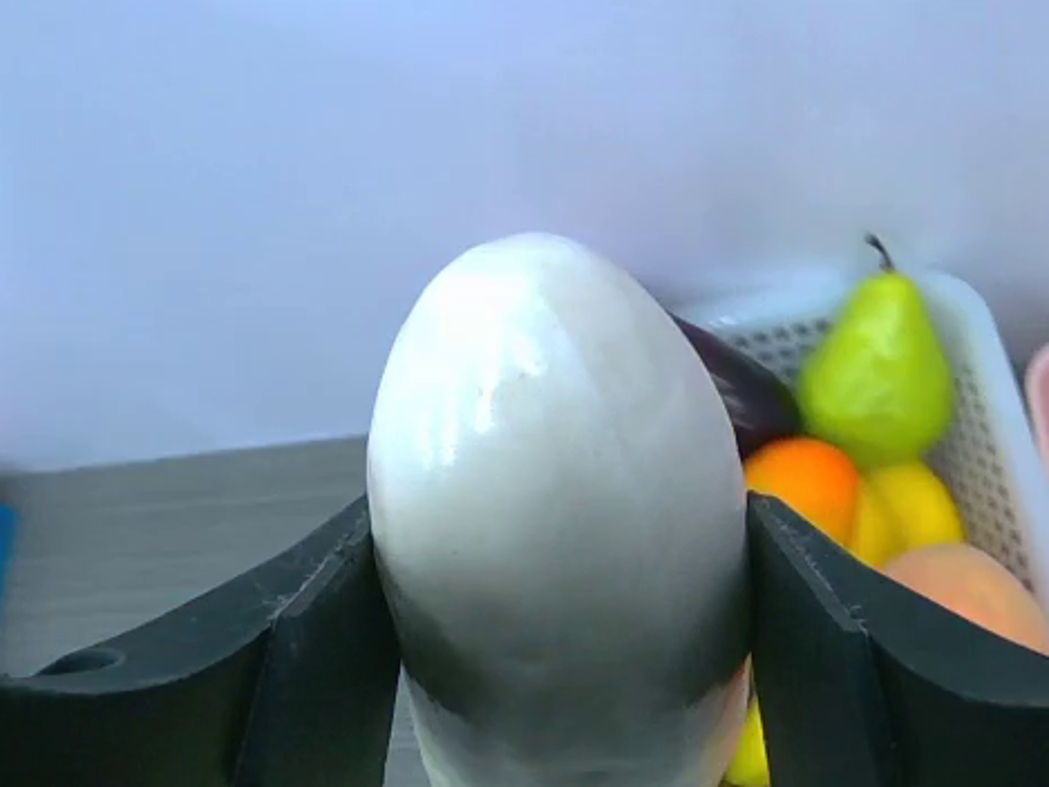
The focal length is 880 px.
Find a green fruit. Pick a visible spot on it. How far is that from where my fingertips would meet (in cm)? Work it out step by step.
Where the fingertips would meet: pixel (579, 518), depth ~ 14.9 cm
Green fruit: pixel (877, 385), depth ~ 39.7 cm
Forward = object depth - fingertip depth = 39.7 - 14.9 = 24.8 cm
Right of the fingertips ~ 13.0 cm
Down from the fingertips ~ -3.0 cm
Total distance = sqrt(forward**2 + right**2 + down**2) = sqrt(24.8**2 + 13.0**2 + (-3.0)**2) = 28.2 cm
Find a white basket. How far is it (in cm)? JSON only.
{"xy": [987, 459], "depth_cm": 38.6}
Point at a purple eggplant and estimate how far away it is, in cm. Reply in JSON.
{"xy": [759, 403], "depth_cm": 40.7}
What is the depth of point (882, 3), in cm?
30.0
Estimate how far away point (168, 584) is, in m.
0.628
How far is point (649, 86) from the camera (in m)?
0.338
